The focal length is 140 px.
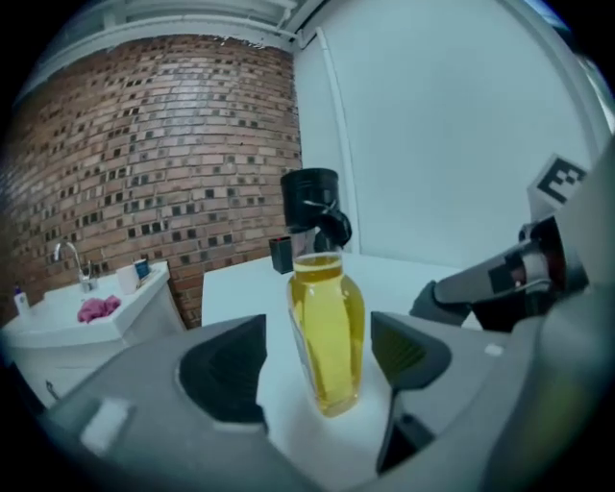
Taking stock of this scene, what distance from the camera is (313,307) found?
0.239 feet

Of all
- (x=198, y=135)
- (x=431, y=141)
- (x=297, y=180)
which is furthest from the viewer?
(x=198, y=135)

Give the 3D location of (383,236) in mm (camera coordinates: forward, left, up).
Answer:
(551, -284, 27)

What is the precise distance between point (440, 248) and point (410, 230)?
120mm

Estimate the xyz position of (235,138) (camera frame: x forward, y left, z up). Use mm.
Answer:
(633, 425, 573)

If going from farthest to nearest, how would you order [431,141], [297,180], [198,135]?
[198,135] > [431,141] > [297,180]

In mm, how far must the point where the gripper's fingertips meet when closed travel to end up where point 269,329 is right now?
185

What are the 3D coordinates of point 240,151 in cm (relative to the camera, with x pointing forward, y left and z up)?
(66.3, 39.7, 50.4)

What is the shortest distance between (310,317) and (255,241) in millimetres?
771

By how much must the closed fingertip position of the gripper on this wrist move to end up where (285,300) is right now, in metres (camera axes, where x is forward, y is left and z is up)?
(0.218, 0.074, -0.083)

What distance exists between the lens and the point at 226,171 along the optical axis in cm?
63.8

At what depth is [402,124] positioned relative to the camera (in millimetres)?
384

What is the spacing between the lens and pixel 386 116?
0.415m

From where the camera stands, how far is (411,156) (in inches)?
15.65

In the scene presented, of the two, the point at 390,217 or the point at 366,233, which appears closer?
the point at 390,217

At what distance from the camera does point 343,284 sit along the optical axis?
0.254 ft

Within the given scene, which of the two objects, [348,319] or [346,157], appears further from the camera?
[346,157]

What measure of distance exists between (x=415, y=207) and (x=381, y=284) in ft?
1.000

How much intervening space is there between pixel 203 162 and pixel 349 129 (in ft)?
2.383

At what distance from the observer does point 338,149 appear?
0.635 meters

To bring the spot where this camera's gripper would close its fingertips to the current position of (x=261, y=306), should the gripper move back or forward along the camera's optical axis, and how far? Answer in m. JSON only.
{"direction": "forward", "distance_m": 0.200}

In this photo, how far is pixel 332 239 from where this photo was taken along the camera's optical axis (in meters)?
0.074

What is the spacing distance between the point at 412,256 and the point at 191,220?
968 mm

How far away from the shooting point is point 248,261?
2.256 feet

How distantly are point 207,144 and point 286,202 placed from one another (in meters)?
0.865

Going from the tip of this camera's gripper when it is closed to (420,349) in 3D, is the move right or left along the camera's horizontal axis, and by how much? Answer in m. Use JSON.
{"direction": "right", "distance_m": 0.035}
